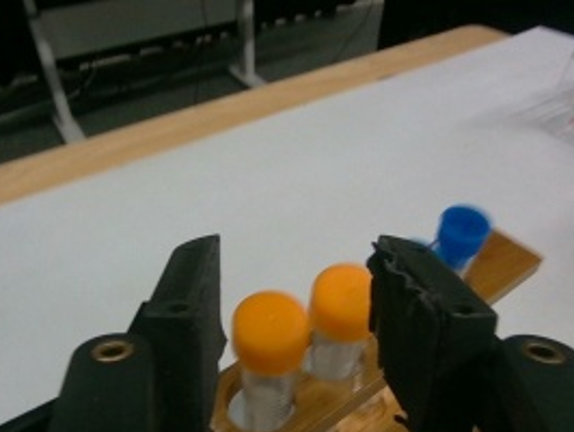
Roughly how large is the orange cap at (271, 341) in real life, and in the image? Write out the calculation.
True size: about 2.2 cm
Edges: (271, 292), (271, 374)
Apparent size = 374 - 292 = 82 px
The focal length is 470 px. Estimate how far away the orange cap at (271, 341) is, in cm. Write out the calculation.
Distance from the camera = focal length * true size / apparent size = 470 * 2.2 / 82 = 12.6 cm
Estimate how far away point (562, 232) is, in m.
0.336
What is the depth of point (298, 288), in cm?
30.0
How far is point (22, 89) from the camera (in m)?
1.897
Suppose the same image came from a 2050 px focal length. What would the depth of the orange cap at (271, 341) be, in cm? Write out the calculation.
Distance from the camera = focal length * true size / apparent size = 2050 * 2.2 / 82 = 55.0 cm
